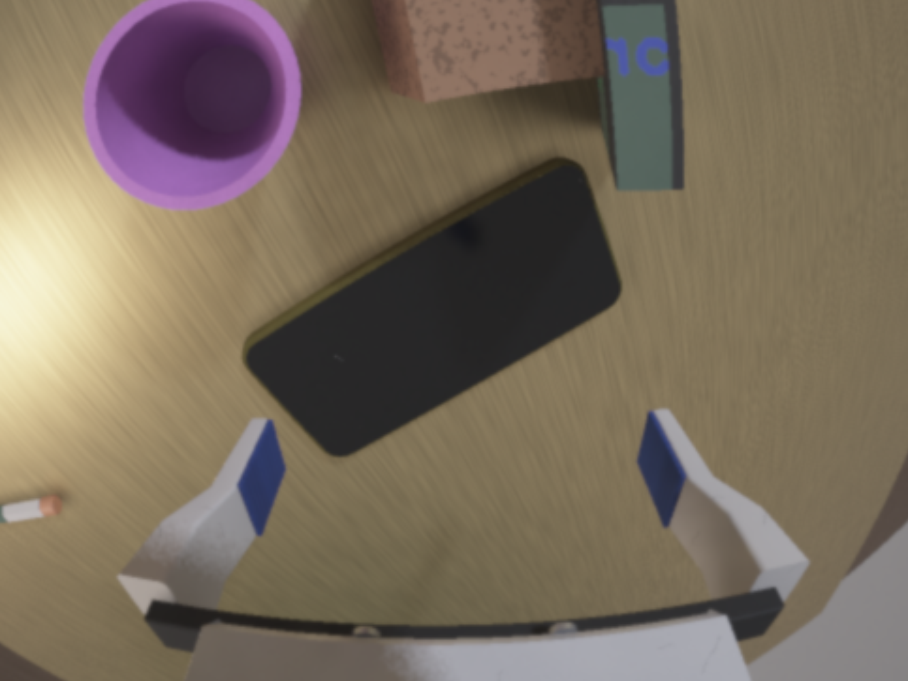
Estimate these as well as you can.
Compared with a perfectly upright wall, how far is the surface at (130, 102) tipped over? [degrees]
Around 7 degrees.
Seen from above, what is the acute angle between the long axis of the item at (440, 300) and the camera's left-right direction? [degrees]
Around 26 degrees.
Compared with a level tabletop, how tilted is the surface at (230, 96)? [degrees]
Around 0 degrees.
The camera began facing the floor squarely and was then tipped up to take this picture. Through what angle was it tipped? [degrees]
Around 34 degrees.
